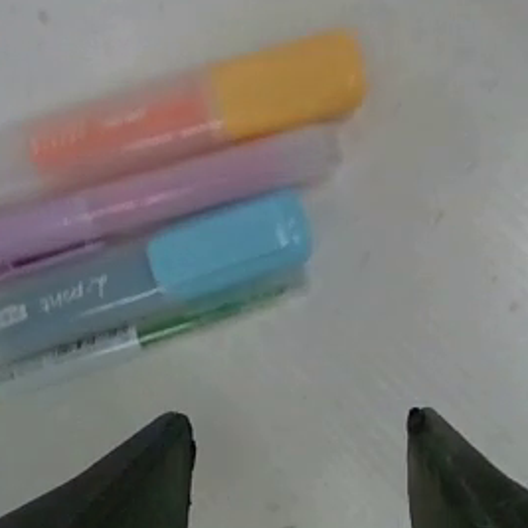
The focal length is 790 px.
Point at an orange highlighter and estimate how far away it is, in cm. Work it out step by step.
Position in the image: (307, 82)
Endpoints: (159, 83), (180, 157)
Apparent size = √((180 - 159)² + (157 - 83)²) = 77 px
Real size ≈ 2.3 cm
Depth = focal length × real size / apparent size = 790 × 2.3 / 77 = 23.6 cm
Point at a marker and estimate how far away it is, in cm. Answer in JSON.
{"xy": [99, 351], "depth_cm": 23.3}
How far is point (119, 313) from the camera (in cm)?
22.8
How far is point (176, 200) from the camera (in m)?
0.222
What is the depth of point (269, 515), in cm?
23.1
